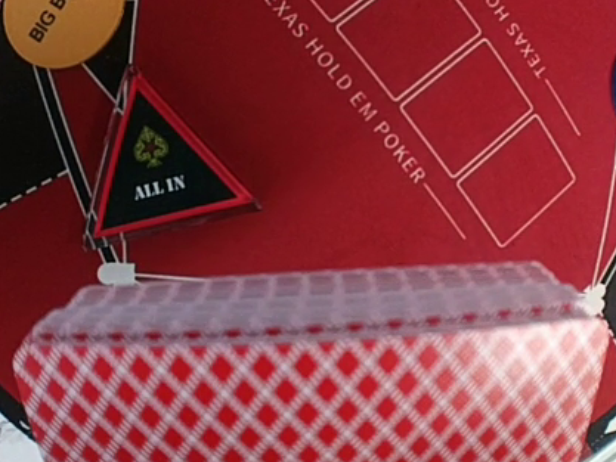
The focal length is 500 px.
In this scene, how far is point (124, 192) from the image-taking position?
0.560 ft

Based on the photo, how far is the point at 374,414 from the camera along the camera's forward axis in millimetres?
46

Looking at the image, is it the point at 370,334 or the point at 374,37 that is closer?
the point at 370,334

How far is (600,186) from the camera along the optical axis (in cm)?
19.4

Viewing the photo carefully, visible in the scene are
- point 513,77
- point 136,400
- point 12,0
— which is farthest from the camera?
point 513,77

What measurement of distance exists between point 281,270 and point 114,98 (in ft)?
0.29

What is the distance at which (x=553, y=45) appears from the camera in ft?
0.58

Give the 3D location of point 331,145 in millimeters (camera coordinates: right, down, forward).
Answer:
(9, -31, 179)

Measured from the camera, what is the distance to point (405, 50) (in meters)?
0.17

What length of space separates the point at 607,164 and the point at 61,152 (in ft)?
0.74

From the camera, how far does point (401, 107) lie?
0.584 ft

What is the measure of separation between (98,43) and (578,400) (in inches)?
6.86

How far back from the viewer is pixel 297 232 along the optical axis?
7.30 inches

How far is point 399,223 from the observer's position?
189 mm

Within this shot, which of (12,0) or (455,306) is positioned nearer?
(455,306)

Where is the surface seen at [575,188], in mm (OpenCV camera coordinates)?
(115, -18, 193)

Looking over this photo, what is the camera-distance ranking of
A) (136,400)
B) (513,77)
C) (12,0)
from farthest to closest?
(513,77) > (12,0) > (136,400)

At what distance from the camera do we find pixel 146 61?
6.49 inches

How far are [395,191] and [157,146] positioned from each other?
8.9cm

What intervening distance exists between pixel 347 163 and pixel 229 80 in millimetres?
52

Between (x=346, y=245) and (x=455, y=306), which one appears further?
(x=346, y=245)

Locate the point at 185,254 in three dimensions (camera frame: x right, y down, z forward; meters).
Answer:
(-0.046, 0.009, 0.183)

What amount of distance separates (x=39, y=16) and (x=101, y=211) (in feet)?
0.25
